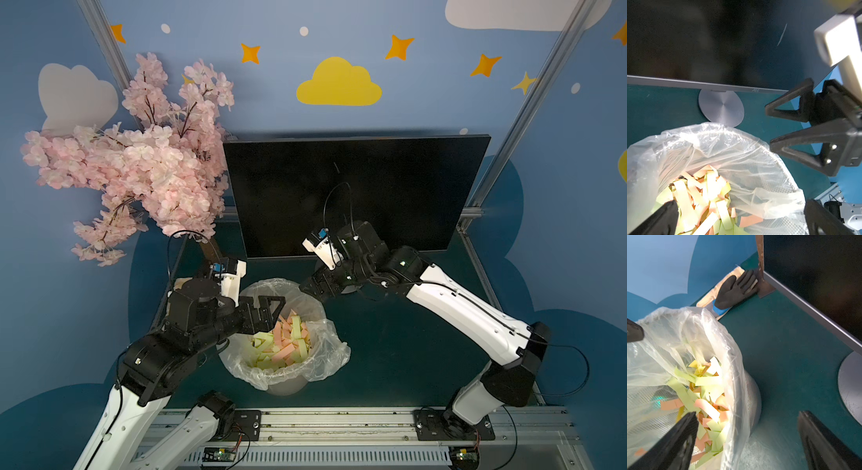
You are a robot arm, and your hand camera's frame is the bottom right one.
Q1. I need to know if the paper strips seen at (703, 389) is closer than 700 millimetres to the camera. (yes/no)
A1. yes

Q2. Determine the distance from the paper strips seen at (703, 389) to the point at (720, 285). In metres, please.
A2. 0.432 metres

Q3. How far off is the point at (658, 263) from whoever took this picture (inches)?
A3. 18.3 inches

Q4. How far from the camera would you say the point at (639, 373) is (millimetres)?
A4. 225 millimetres

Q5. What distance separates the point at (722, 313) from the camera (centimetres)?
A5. 50.9 centimetres

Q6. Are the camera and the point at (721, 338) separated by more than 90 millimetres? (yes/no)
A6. yes

